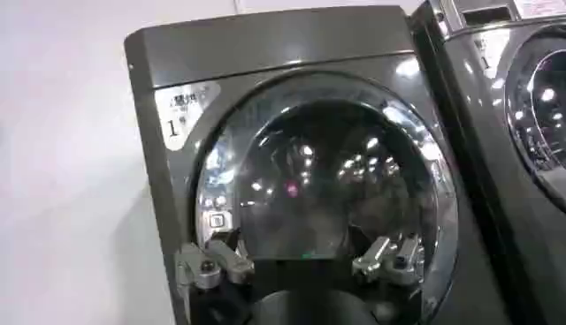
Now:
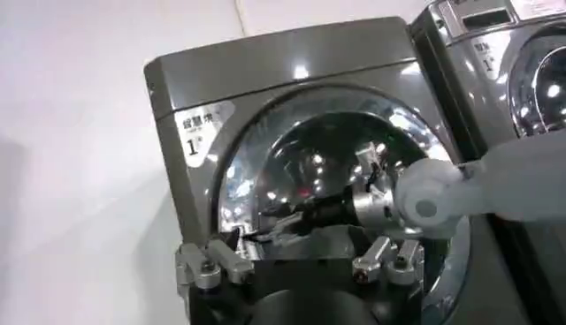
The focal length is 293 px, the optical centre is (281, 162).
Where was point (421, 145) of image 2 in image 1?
[414, 142]
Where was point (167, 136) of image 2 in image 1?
[146, 115]
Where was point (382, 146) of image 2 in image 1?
[375, 140]
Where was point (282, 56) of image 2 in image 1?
[274, 38]
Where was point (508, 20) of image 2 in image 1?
[508, 18]
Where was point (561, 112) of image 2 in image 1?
[553, 117]
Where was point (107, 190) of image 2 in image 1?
[85, 173]
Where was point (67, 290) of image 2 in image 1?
[37, 277]
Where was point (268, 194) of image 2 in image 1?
[252, 185]
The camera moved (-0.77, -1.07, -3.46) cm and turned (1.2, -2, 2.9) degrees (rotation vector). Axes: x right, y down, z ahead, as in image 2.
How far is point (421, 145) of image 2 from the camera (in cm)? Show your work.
Same point in image 1: (414, 142)
Lens distortion: small
Corrected for the turn = (414, 142) rotated by (-1.2, 2, -2.9) degrees = (425, 141)
Parallax in x = 425 - 421 = 4 px, too small to triangulate
Depth ≈ 63.5 cm
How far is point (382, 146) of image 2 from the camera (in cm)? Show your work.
Same point in image 1: (375, 140)
Lens distortion: small
Corrected for the turn = (375, 140) rotated by (-1.2, 2, -2.9) degrees = (385, 141)
Parallax in y = 141 - 146 = -5 px, too small to triangulate
Depth ≈ 64.9 cm
